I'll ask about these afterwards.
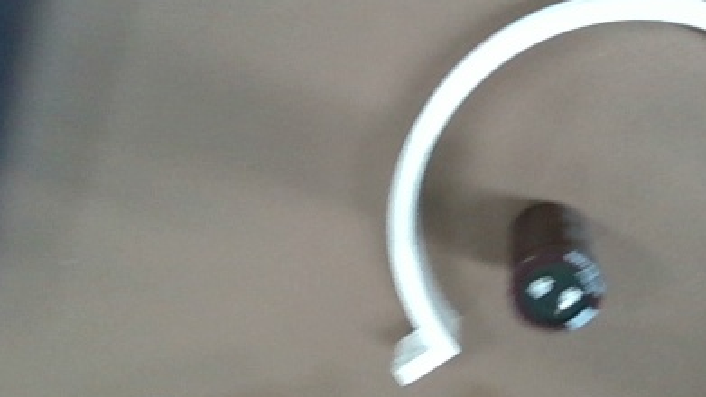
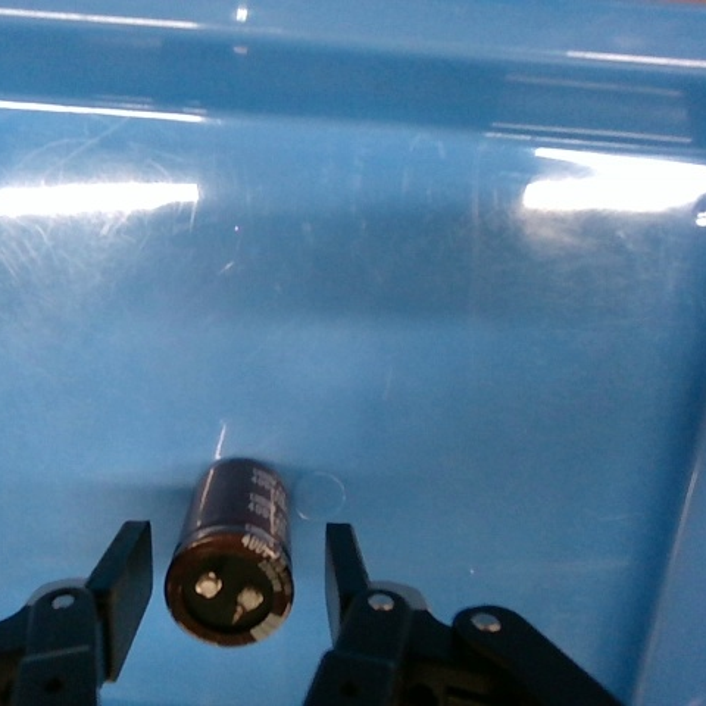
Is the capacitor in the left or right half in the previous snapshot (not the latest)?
right
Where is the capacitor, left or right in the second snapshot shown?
left
